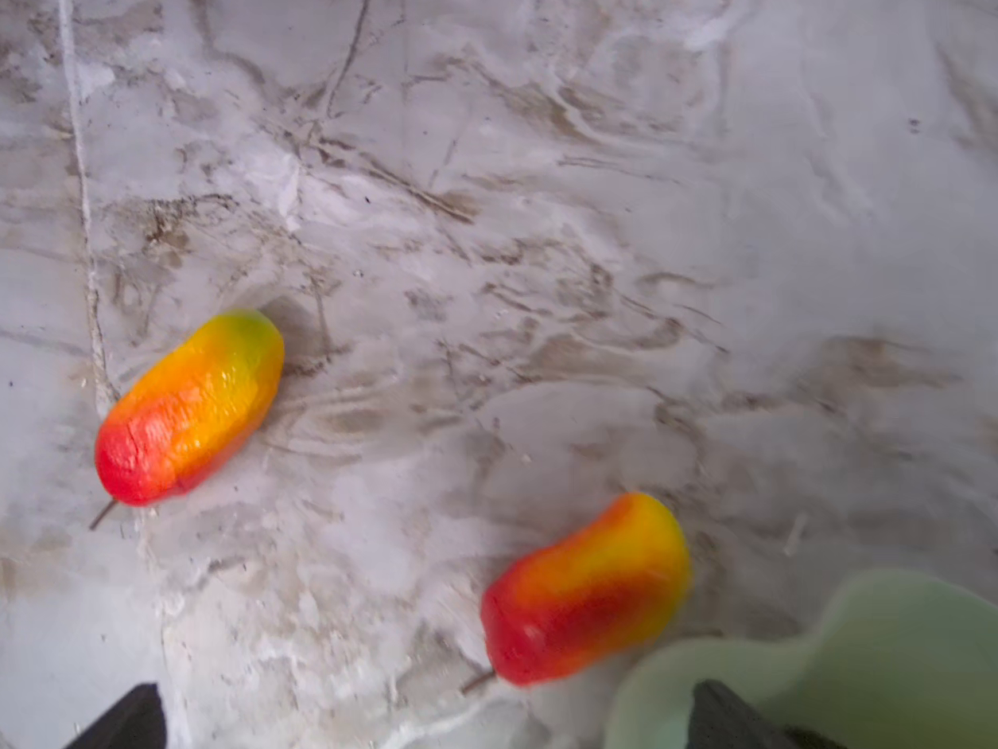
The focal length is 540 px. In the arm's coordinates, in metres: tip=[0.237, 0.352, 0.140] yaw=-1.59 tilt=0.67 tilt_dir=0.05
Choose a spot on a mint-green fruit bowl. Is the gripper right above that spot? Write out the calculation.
Mint-green fruit bowl: at (994, 723)
Going straight down, the gripper lands at: (440, 605)
Offset right in the picture: about 0.170 m
Offset up in the picture: about -0.027 m
Picture right, in the arm's axes = (cos(yaw), sin(yaw)) = (cos(-1.59), sin(-1.59)) = (-0.019, -1.000)
Picture up, in the arm's axes = (-sin(yaw), cos(yaw)) = (1.000, -0.019)
Move = offset right * picture right + offset up * picture up = 0.170 * (-0.019, -1.000) + (-0.027) * (1.000, -0.019) = (-0.030, -0.169) m
Goal = tip + move = (0.237, 0.352) + (-0.030, -0.169) = (0.207, 0.183) m
Distance to move = sqrt((-0.030)^2 + (-0.169)^2) = 0.172 m
Lined up (within 0.02 m)? 0.172 >= 0.02, so no
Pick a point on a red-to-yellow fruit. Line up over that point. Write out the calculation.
Red-to-yellow fruit: at (194, 408)
Going straight down, the gripper lands at: (440, 605)
Offset right in the picture: about -0.084 m
Offset up in the picture: about 0.067 m
Picture right, in the arm's axes = (cos(yaw), sin(yaw)) = (cos(-1.59), sin(-1.59)) = (-0.019, -1.000)
Picture up, in the arm's axes = (-sin(yaw), cos(yaw)) = (1.000, -0.019)
Move = offset right * picture right + offset up * picture up = -0.084 * (-0.019, -1.000) + 0.067 * (1.000, -0.019) = (0.069, 0.083) m
Goal = tip + move = (0.237, 0.352) + (0.069, 0.083) = (0.306, 0.435) m
Distance to move = sqrt(0.069^2 + 0.083^2) = 0.108 m
Lined up before the move (within 0.02 m)? 0.108 >= 0.02, so no
